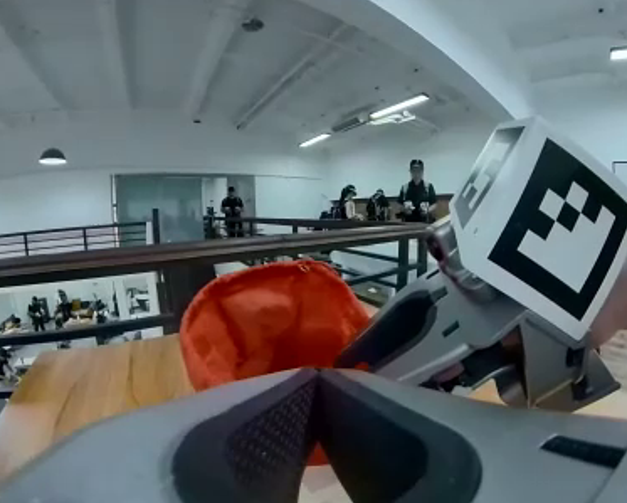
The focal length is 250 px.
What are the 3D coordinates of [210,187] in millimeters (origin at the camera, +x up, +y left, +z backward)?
(1683, 2712, -6337)

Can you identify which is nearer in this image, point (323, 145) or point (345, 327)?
point (345, 327)

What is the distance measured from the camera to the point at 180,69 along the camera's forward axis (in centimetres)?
357.6

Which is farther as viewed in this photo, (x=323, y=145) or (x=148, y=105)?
(x=323, y=145)

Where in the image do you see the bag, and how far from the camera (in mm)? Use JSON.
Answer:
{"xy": [256, 322], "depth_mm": 266}

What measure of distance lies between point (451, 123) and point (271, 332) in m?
5.859

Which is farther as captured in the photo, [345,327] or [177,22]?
[177,22]

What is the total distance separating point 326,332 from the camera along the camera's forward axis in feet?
0.913

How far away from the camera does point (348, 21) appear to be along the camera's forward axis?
1116 millimetres

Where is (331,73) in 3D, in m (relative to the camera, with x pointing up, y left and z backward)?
(3.051, -0.318, -3.799)

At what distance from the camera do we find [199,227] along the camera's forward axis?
655.6 cm

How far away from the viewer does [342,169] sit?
266.17 inches

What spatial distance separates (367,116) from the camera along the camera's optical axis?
4.492 meters

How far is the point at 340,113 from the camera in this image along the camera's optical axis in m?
5.491

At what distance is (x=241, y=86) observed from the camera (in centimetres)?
434.9

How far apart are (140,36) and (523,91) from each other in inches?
215.56

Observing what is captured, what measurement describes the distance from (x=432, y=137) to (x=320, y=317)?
5.869 metres

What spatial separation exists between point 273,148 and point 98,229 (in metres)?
4.803
